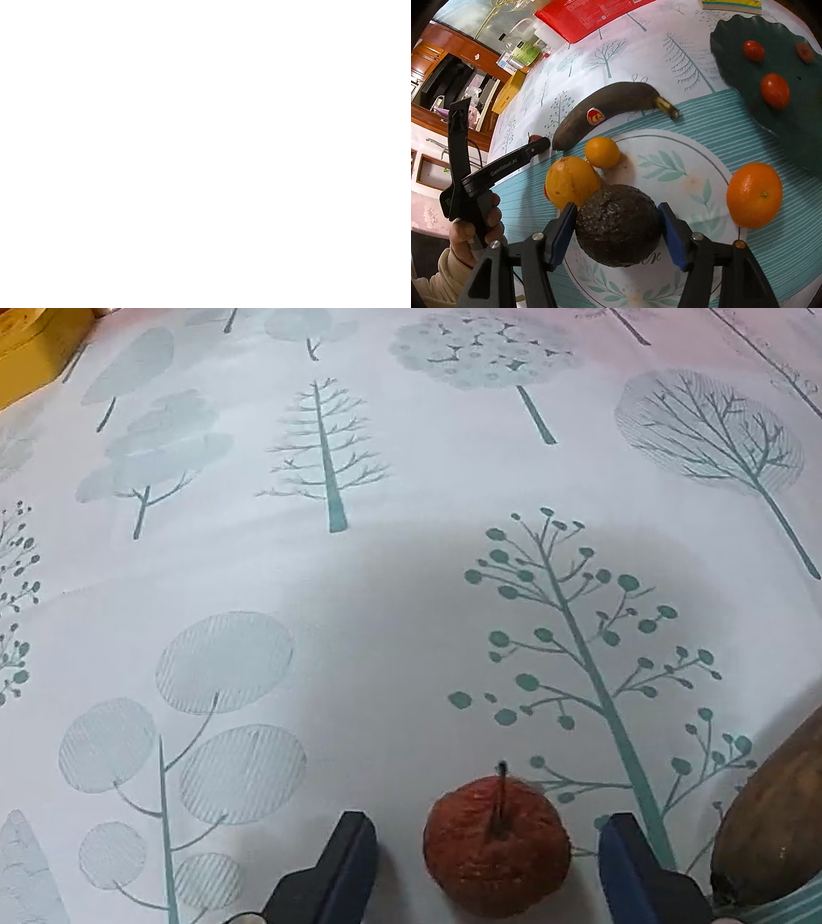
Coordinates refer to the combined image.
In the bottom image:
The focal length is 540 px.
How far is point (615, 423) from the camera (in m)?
0.192
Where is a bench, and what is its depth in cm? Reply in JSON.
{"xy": [310, 535], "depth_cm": 16.1}
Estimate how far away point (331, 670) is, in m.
0.142
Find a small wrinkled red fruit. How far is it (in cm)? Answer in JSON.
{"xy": [495, 858], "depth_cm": 10.0}
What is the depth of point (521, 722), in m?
0.139
